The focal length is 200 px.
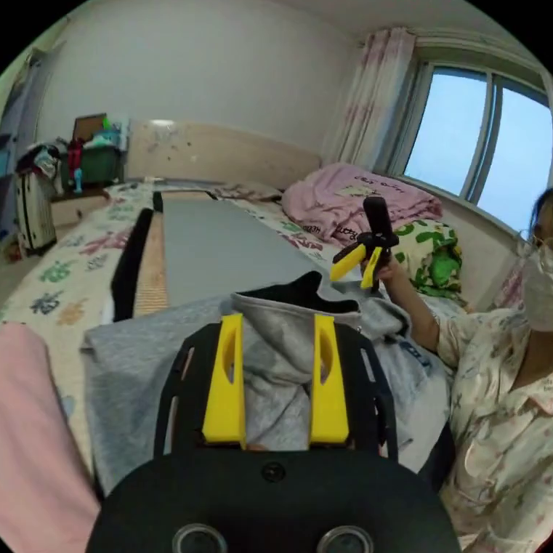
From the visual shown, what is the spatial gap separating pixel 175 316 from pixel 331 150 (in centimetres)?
310.1

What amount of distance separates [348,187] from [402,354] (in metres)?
1.47

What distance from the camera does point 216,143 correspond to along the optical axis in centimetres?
226.5

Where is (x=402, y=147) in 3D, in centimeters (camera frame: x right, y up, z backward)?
(154.4, 169.7, -205.9)

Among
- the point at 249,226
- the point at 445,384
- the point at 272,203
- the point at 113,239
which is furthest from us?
the point at 272,203

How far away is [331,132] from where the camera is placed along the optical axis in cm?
257.1

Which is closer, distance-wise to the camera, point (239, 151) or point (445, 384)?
point (445, 384)

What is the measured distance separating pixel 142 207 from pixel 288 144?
2224 millimetres

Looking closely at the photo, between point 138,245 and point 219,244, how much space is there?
1.045 feet

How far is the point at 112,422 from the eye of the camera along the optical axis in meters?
0.18

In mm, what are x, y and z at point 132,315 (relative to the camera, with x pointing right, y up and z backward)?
(-313, -71, -376)

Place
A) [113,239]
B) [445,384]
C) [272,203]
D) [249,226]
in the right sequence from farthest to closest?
[272,203]
[249,226]
[113,239]
[445,384]

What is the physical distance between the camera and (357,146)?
2151 millimetres

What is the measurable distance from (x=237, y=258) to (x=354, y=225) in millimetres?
892

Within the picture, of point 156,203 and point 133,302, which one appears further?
point 156,203

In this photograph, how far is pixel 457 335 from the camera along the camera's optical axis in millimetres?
479

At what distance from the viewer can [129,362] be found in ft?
0.79

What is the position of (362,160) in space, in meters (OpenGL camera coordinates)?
(0.963, 1.365, -2.062)

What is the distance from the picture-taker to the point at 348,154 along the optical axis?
2.25 m

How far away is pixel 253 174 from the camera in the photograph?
2610 mm

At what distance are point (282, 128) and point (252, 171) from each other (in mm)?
756

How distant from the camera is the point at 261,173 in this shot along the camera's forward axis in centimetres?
264.0
